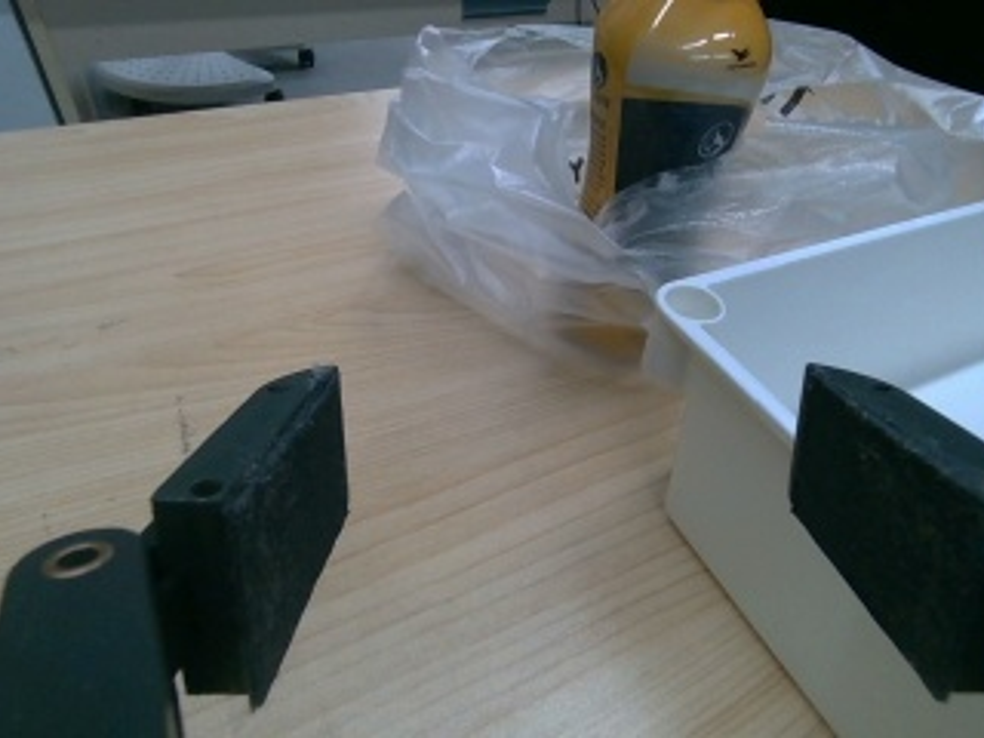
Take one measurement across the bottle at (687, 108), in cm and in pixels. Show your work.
True span ≈ 5.0 cm
Opposite edges: (592, 101), (749, 113)
Span in the image = √((749 − 592)² + (113 − 101)²) = 157 px
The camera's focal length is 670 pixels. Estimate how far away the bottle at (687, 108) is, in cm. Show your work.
Depth = focal length × true span ÷ span in the image = 670 × 5.0 ÷ 157 = 21.3 cm
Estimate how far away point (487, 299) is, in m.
0.26
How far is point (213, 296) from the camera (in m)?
0.29
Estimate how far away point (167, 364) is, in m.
0.26
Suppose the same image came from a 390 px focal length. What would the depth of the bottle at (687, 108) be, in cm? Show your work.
Depth = focal length × true span ÷ span in the image = 390 × 5.0 ÷ 157 = 12.4 cm
